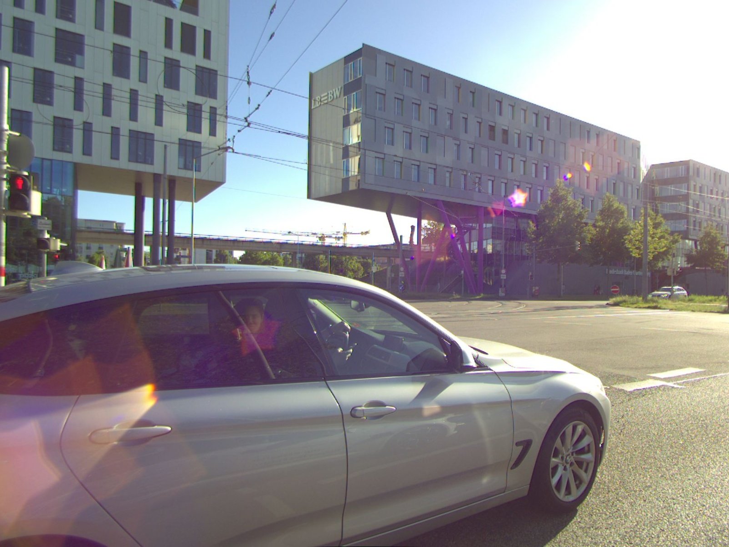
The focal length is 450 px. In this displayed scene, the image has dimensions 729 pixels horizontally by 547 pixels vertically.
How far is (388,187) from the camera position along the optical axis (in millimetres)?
54202

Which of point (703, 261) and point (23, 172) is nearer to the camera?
point (23, 172)

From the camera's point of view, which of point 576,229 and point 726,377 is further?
point 576,229

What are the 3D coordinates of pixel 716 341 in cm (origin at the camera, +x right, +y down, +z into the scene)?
(873, 161, 1105)

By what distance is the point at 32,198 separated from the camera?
7.33 m

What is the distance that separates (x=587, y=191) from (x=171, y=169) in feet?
216

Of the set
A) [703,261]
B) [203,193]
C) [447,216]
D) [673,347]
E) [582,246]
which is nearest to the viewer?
[673,347]

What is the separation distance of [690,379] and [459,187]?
183 ft

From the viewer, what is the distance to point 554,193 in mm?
53838

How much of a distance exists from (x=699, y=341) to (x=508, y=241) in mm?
64331

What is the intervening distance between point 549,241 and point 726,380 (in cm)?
4811

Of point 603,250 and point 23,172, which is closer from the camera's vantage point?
point 23,172

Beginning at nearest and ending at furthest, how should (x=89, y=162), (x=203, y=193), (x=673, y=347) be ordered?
1. (x=673, y=347)
2. (x=89, y=162)
3. (x=203, y=193)

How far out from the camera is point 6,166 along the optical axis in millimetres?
7201

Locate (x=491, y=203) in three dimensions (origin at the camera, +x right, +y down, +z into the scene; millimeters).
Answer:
(18044, -9618, 63685)

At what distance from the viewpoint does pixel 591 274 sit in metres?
77.1

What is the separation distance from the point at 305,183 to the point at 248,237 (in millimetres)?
16148

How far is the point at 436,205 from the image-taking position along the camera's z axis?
193ft

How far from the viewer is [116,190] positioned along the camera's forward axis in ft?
164

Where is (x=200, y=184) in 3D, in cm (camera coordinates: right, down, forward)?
(-1678, -870, 4609)

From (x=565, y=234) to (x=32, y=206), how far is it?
5201 centimetres

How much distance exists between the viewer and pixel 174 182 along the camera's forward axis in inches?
1773

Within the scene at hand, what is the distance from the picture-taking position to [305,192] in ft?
194
